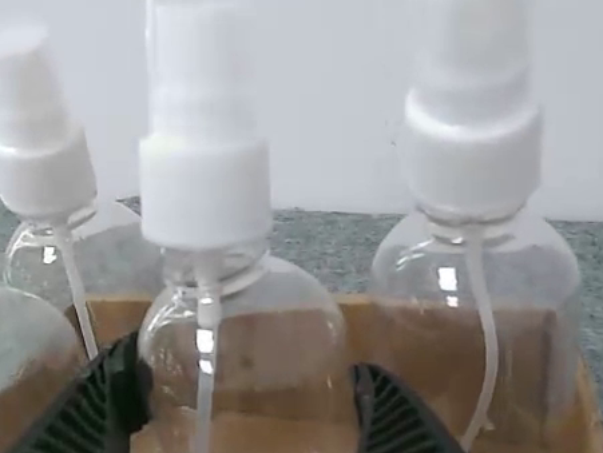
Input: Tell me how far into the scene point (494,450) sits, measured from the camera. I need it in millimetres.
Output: 187 millimetres
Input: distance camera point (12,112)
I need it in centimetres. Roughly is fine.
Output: 12 centimetres
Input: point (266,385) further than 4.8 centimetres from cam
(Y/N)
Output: Y
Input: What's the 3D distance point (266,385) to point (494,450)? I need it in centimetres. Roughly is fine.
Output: 11 centimetres
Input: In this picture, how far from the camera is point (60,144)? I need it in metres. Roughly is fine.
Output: 0.13 metres
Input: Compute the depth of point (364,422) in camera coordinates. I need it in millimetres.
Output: 104 millimetres
